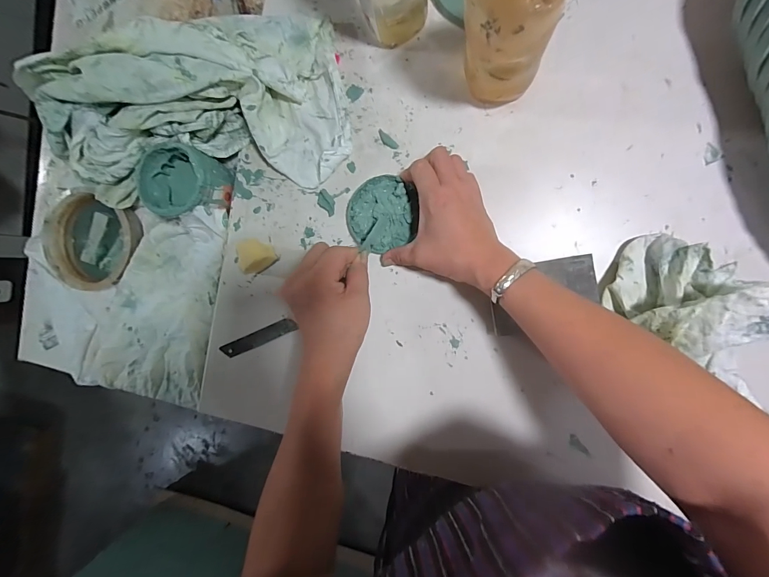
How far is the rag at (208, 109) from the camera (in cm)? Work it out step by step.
Opposite edges: (42, 122), (345, 92)
Real size ≈ 32.9 cm
Size in pixels = √((345 - 42)² + (122 - 92)²) = 304 px
Focal length ≈ 350 px
Depth = focal length × real size / size in pixels = 350 × 32.9 / 304 = 37.9 cm
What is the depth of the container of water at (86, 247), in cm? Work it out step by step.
Opposite edges: (41, 236), (142, 236)
Real size ≈ 12.8 cm
Size in pixels = 142 - 41 = 101 px
Depth = focal length × real size / size in pixels = 350 × 12.8 / 101 = 44.4 cm
